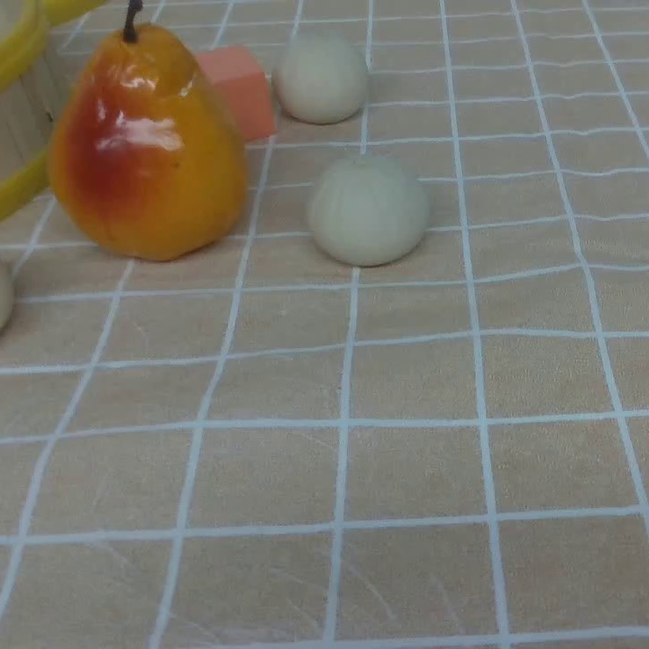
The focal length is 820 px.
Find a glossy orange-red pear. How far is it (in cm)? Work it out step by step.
Pixel: (145, 148)
Edges: (75, 222), (210, 84)
Size in pixels = sqrt((210 - 75)^2 + (222 - 84)^2) = 193 px
True size ≈ 8.0 cm
Distance = focal length * true size / size in pixels = 820 * 8.0 / 193 = 34.0 cm
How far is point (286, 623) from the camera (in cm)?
22.9
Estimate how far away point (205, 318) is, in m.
0.330
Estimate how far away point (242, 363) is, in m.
0.309
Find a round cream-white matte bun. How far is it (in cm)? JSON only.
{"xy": [367, 211], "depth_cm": 33.5}
